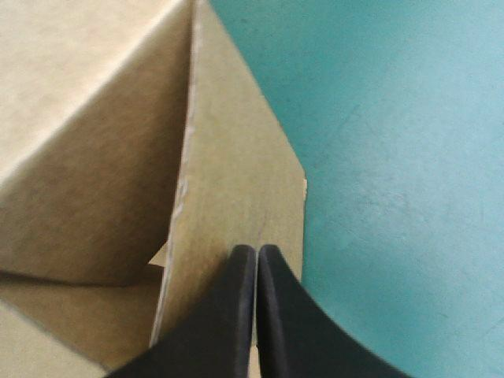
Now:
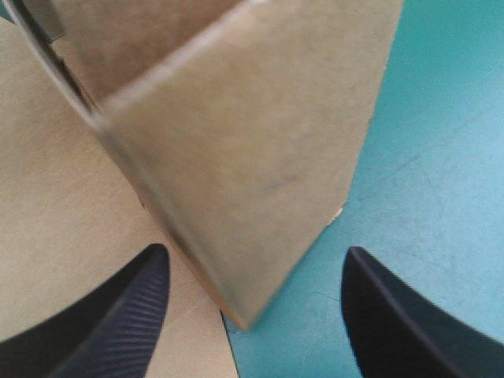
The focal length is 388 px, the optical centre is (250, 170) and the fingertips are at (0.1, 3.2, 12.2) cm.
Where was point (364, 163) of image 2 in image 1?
[310, 129]
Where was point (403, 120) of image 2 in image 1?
[334, 74]
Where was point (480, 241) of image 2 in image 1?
[426, 173]
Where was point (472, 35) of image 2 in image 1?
out of view
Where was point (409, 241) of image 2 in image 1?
[364, 191]
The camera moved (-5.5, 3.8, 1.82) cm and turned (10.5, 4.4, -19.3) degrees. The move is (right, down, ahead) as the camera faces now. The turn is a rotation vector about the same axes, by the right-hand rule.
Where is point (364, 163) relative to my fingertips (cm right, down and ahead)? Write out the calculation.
Same point in image 1: (310, 129)
Lens distortion: small
Corrected for the turn = (310, 129) rotated by (-10.5, -4.4, 19.3) degrees = (279, 216)
Shift in x = 279 − 364 = -85 px
Pixels from centre = 279 − 250 = 29 px
Depth = (focal length × move right − pixels from centre × move ahead) ÷ shift = (388 × (-5.5) − 29 × 1.82) ÷ (-85) = (-2134 − 52.78) ÷ (-85) = -2186.78 ÷ (-85) = 25.7 cm
Right of the camera = (x − centre x) × depth ÷ focal length = (364 − 250) × 25.7 ÷ 388 = 7.6 cm
Down from the camera = (y − centre y) × depth ÷ focal length = (163 − 170) × 25.7 ÷ 388 = -0.5 cm
Offset = (right, down, depth) − fingertips = (7.6, -0.5, 25.7) − (0.1, 3.2, 12.2) = (7.5, -3.7, 13.5) cm
Would the fingertips close on that exact spot? no
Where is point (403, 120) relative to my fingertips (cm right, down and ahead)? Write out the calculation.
Same point in image 1: (334, 74)
Lens distortion: small
Corrected for the turn = (334, 74) rotated by (-10.5, -4.4, 19.3) degrees = (317, 173)
Shift in x = 317 − 403 = -86 px
Pixels from centre = 317 − 250 = 67 px
Depth = (focal length × move right − pixels from centre × move ahead) ÷ shift = (388 × (-5.5) − 67 × 1.82) ÷ (-86) = (-2134 − 121.94) ÷ (-86) = -2255.94 ÷ (-86) = 26.2 cm
Right of the camera = (x − centre x) × depth ÷ focal length = (403 − 250) × 26.2 ÷ 388 = 10.3 cm
Down from the camera = (y − centre y) × depth ÷ focal length = (120 − 170) × 26.2 ÷ 388 = -3.4 cm
Offset = (right, down, depth) − fingertips = (10.3, -3.4, 26.2) − (0.1, 3.2, 12.2) = (10.2, -6.6, 14.0) cm
Would the fingertips close on that exact spot? no
